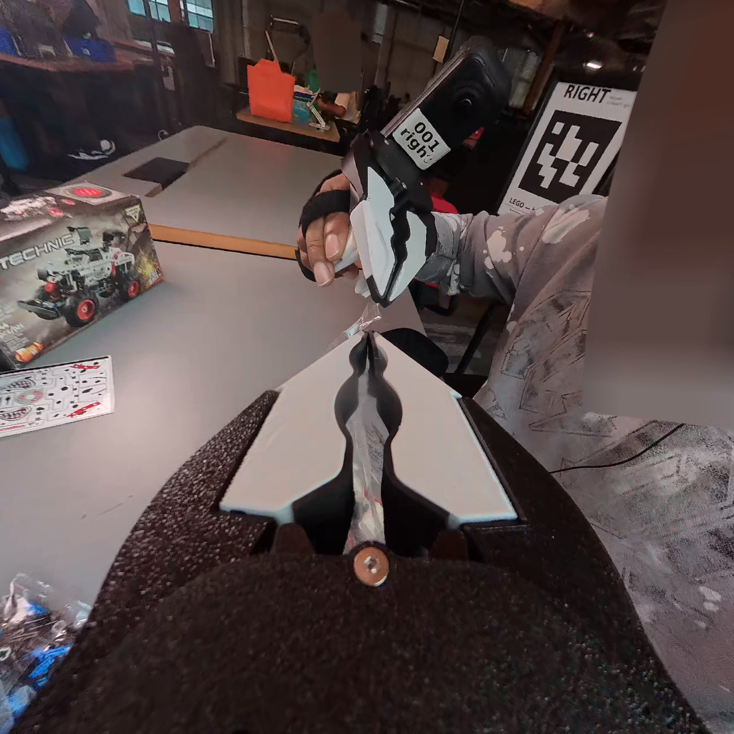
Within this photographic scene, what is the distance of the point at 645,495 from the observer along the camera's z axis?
9.73 inches

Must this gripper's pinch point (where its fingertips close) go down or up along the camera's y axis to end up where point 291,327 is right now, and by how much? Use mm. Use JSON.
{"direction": "up", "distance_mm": 55}

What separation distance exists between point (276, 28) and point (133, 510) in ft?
17.284

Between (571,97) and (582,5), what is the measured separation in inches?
252.29

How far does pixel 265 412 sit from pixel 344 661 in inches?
2.38

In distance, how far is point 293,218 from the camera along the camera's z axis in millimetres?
834

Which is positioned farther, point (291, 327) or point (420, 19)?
point (420, 19)

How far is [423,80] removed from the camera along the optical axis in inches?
193.78

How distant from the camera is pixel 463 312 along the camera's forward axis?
2.152 metres

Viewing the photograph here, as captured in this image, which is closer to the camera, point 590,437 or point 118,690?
point 118,690

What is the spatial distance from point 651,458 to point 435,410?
271mm

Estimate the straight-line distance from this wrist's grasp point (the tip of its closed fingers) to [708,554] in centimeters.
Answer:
28.0

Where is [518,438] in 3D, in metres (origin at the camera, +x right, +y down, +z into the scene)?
(0.180, 0.085, 0.367)

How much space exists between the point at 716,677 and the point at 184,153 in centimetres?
153.7

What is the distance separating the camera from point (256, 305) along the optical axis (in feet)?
1.878

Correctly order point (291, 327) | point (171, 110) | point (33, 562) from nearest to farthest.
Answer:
point (33, 562)
point (291, 327)
point (171, 110)

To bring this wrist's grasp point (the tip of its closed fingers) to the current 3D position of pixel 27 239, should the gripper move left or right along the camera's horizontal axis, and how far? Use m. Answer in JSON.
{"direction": "left", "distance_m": 0.386}

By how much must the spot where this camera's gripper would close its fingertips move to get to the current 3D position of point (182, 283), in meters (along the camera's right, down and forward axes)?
(-0.345, -0.142, 0.424)

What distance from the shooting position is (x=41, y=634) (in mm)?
222

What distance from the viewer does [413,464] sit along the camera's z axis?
74 millimetres

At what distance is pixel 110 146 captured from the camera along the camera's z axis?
113.02 inches

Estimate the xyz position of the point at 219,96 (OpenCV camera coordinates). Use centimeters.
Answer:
(-124.5, -228.3, 259.6)

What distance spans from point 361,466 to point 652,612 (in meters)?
0.272

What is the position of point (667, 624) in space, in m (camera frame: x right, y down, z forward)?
(0.215, 0.185, 0.221)

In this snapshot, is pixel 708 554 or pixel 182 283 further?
pixel 182 283

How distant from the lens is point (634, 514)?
25.1cm

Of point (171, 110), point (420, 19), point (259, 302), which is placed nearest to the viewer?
point (259, 302)
